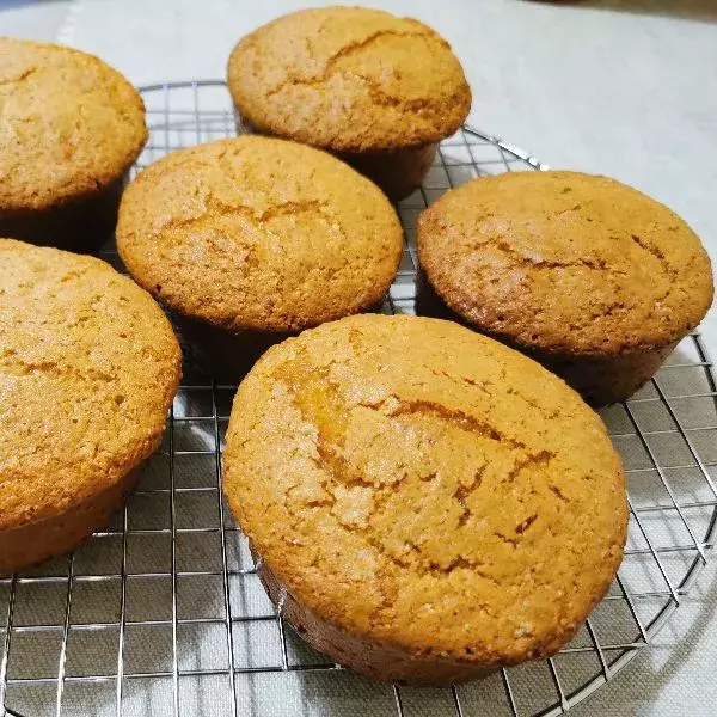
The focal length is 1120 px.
- If I drew a straight line from the browned crust at pixel [424, 491] to the muffin base at pixel [569, 368], how long would it be in inches? Just the number.
= 2.9
- What is the longest dimension of the muffin base at pixel [569, 368] in inches? Just the number.
= 2.5
- I'd like to know the width of the browned crust at pixel [424, 491]. Use inches. Just the number.
= 3.4
- how far away is the browned crust at pixel [424, 491] from the camera in this shot
Use inches. Just the number.
= 9.0
- How far away does the muffin base at pixel [569, 368] sit from the point where this was shot in inches? Just the number.
= 11.3
